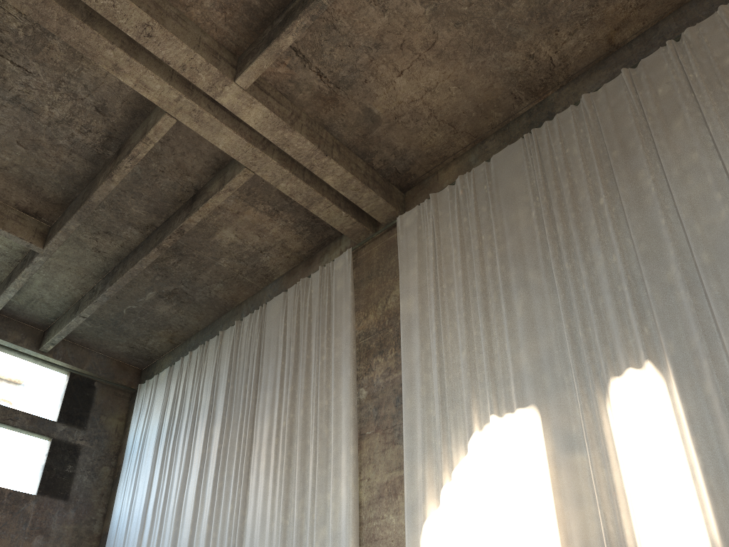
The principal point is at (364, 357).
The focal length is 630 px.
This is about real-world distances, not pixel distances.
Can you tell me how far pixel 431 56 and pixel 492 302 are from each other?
3642 mm

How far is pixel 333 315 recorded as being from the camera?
36.0 feet

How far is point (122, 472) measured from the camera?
48.3 feet

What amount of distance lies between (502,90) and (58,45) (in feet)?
21.0

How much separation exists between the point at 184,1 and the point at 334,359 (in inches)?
218

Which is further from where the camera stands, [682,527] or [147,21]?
[147,21]

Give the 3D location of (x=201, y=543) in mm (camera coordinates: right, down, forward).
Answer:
(-2933, 3332, 11233)

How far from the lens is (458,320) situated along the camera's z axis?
8.71m

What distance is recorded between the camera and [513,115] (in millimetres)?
9726

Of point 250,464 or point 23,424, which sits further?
point 23,424

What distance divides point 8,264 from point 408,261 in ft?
27.9

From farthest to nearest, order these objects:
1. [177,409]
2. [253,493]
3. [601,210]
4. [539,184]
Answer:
[177,409] → [253,493] → [539,184] → [601,210]

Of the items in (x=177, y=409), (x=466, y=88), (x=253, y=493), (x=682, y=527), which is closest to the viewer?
(x=682, y=527)

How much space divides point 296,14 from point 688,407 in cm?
652

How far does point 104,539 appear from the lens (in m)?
14.4

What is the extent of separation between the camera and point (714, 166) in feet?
22.5

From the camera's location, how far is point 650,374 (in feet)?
21.1

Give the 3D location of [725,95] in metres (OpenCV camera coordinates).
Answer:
(4.11, -2.99, 7.12)

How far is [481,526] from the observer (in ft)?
23.6

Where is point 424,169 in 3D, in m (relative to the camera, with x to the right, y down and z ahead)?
(1.03, -3.21, 10.68)

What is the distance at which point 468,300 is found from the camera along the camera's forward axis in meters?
8.83

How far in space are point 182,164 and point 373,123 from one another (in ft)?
10.9
